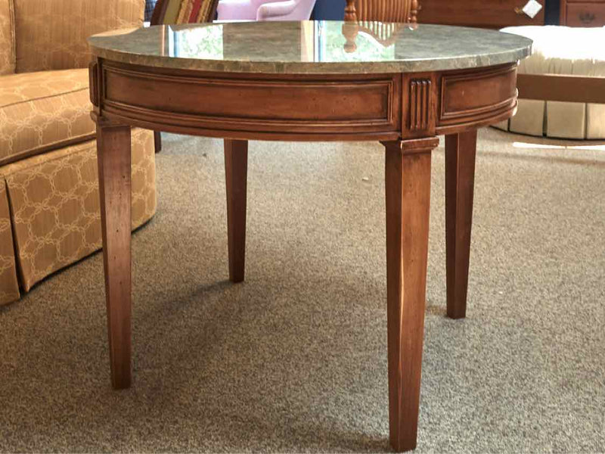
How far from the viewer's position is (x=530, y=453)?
5.03ft

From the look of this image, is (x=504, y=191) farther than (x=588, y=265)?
Yes

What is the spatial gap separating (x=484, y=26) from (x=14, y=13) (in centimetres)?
408

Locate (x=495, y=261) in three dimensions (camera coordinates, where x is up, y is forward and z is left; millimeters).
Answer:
(-109, 2531, -615)

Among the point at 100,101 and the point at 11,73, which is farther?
the point at 11,73

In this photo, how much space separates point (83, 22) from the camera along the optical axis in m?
3.01

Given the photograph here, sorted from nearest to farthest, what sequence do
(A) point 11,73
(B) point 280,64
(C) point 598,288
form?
(B) point 280,64 → (C) point 598,288 → (A) point 11,73

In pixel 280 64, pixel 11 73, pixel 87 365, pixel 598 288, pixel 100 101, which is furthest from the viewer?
pixel 11 73

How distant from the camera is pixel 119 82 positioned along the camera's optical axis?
4.83 feet

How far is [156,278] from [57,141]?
511mm

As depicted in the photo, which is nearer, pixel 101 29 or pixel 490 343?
pixel 490 343

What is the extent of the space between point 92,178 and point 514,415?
1.54 meters

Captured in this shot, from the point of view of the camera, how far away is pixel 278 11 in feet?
21.1

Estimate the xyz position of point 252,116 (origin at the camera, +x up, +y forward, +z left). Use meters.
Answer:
(0.19, 1.33, 0.08)

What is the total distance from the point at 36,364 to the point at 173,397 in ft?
1.25

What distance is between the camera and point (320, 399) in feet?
5.69

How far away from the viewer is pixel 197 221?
2922 millimetres

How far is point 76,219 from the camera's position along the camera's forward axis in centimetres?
251

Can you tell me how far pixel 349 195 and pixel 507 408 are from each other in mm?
1653

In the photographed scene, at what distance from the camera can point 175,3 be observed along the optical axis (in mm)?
2990

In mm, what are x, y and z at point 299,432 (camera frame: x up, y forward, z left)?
(-416, 1611, 7)

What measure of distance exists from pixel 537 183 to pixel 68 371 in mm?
2254

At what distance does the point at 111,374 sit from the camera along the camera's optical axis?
177cm
